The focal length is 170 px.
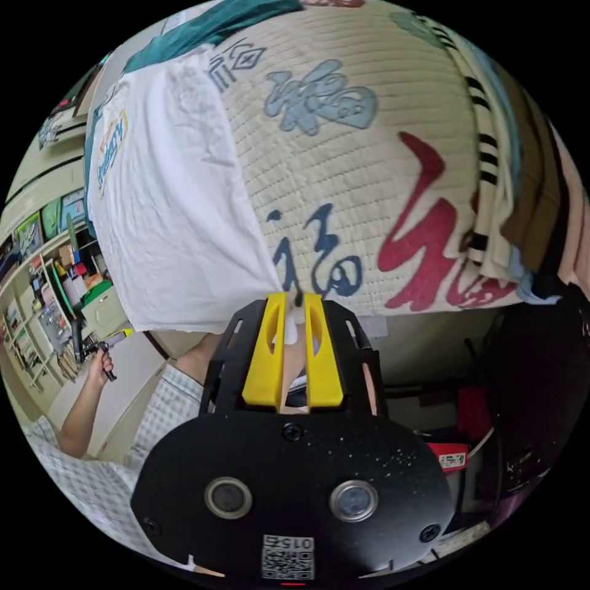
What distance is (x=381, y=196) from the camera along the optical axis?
119mm

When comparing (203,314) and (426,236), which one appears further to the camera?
(203,314)

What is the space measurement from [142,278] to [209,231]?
237 mm

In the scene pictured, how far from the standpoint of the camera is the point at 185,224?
0.587ft

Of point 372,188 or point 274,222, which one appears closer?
point 372,188

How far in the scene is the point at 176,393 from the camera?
359 mm

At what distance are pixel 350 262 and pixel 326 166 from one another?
9.1 centimetres

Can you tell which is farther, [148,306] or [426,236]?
[148,306]

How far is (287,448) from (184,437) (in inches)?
1.35

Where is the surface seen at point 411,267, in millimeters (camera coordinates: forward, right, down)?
(146, 111, -33)

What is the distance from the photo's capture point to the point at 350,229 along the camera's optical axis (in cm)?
14.6

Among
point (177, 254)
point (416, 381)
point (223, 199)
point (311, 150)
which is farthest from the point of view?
point (416, 381)

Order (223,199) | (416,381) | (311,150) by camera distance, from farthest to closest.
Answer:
(416,381) → (223,199) → (311,150)

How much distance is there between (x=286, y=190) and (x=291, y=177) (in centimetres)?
1.4

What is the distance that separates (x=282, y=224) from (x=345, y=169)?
0.265 ft

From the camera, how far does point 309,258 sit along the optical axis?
174mm

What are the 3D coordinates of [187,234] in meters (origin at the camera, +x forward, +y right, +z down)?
(0.187, -0.141, -0.085)

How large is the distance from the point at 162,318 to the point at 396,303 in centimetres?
46.6

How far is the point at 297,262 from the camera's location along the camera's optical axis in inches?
7.15

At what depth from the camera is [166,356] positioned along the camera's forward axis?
2410 mm

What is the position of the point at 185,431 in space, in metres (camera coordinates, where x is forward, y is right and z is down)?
(0.041, -0.038, 0.043)

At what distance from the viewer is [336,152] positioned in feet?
0.361

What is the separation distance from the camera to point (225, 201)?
0.160 m
